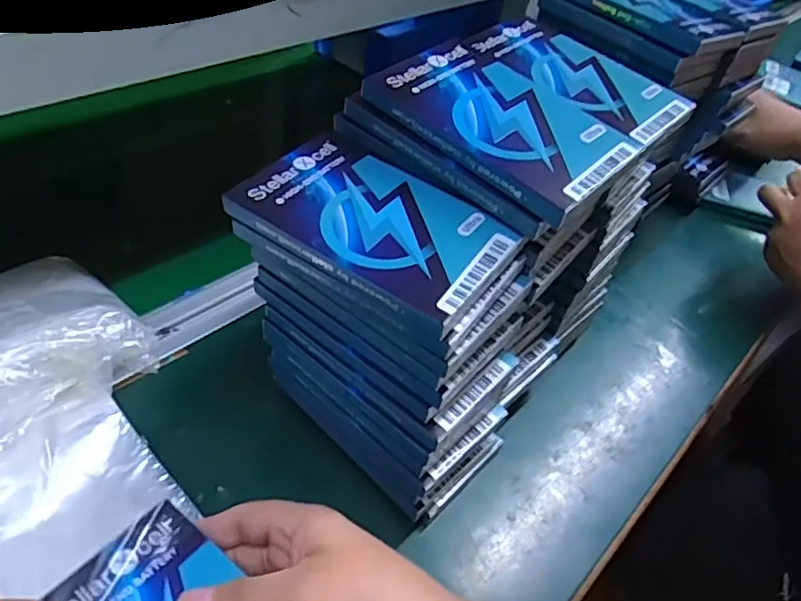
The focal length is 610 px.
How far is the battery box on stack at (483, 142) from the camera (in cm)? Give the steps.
Edges: (411, 57), (603, 186)
Physical span: about 12.4 cm
Span in the image = sqrt((603 - 411)^2 + (186 - 57)^2) = 231 px
Depth = focal length * physical span / span in the image = 610 * 12.4 / 231 = 32.7 cm
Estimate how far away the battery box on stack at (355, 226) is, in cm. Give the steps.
Edges: (272, 163), (480, 294)
Physical span: about 12.3 cm
Span in the image = sqrt((480 - 272)^2 + (294 - 163)^2) = 246 px
Depth = focal length * physical span / span in the image = 610 * 12.3 / 246 = 30.5 cm
